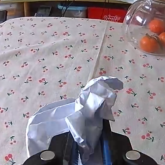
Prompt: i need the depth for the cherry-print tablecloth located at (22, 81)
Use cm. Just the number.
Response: 33.5

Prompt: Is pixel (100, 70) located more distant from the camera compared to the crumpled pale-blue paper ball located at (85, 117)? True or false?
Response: True

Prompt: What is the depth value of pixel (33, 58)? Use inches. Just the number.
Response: 14.9

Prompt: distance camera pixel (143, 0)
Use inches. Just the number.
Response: 12.9

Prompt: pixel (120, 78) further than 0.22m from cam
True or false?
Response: True

